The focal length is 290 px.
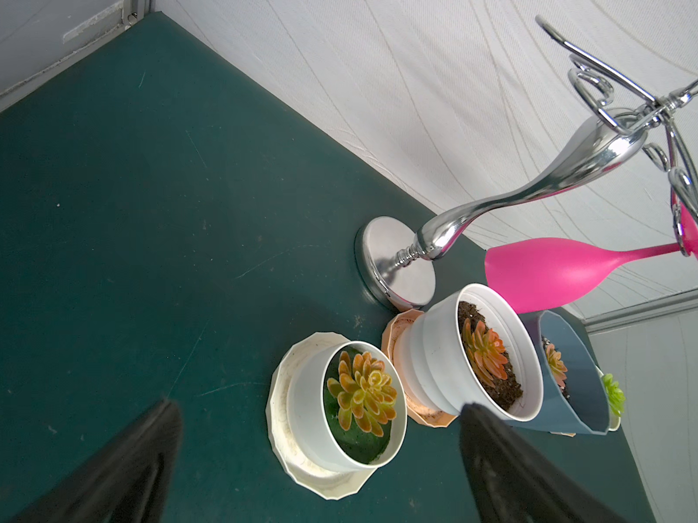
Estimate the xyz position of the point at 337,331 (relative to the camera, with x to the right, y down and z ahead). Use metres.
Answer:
(-0.017, 0.078, 0.355)

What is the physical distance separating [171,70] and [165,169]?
0.162 m

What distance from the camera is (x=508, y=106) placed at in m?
0.486

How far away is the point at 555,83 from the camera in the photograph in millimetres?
456

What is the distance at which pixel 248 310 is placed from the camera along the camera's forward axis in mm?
297

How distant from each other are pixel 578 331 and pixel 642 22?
632 millimetres

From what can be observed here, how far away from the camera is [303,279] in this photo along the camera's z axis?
1.169 ft

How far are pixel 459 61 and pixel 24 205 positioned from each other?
539 mm

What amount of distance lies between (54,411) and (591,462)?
76.9cm

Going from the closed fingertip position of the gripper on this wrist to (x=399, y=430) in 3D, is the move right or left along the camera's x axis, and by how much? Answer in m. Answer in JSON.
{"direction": "right", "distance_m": 0.051}

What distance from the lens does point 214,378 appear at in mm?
252

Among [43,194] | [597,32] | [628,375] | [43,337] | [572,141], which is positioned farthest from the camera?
[628,375]

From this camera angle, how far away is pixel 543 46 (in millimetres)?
424

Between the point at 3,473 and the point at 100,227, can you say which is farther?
the point at 100,227

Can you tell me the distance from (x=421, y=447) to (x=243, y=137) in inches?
17.13

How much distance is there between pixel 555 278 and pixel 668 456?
65.7 cm

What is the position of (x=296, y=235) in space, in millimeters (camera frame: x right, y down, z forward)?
(-70, -32, 377)

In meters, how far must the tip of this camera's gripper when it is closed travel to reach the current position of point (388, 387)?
0.175

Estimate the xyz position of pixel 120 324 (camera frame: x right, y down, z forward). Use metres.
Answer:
(-0.188, 0.049, 0.225)

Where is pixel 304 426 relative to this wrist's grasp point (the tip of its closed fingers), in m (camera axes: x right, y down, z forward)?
(-0.028, 0.076, 0.140)

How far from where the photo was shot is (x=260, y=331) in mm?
296

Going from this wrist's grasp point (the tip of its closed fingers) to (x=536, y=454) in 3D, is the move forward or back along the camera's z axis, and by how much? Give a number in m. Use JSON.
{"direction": "back", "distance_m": 0.017}

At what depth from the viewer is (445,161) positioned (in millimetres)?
568

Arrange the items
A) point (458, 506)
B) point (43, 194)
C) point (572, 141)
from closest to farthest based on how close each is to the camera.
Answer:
point (43, 194), point (572, 141), point (458, 506)

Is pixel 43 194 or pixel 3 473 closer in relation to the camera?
pixel 3 473

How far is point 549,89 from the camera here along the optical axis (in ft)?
1.521

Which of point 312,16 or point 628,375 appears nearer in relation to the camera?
point 312,16
